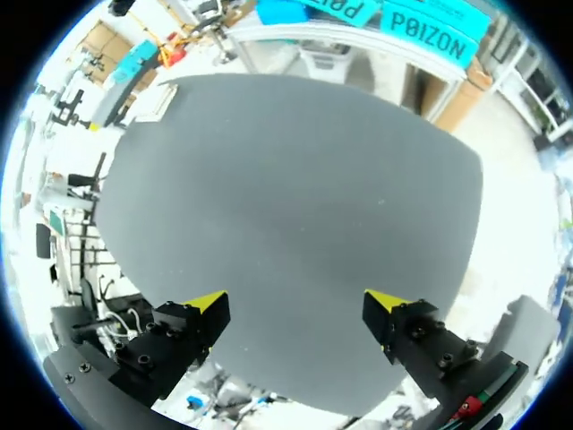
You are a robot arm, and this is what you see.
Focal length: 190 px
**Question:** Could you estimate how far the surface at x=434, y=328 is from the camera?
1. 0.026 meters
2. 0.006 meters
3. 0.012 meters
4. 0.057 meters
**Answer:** 4

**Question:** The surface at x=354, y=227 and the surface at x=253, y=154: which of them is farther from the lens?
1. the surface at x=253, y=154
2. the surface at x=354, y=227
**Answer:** 1

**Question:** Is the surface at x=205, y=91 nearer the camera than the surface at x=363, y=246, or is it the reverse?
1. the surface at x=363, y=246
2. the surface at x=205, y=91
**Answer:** 1

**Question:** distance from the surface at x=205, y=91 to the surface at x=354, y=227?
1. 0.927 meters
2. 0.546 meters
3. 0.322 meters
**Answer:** 2

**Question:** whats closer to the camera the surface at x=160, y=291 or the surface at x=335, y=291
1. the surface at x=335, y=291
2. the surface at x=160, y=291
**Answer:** 1

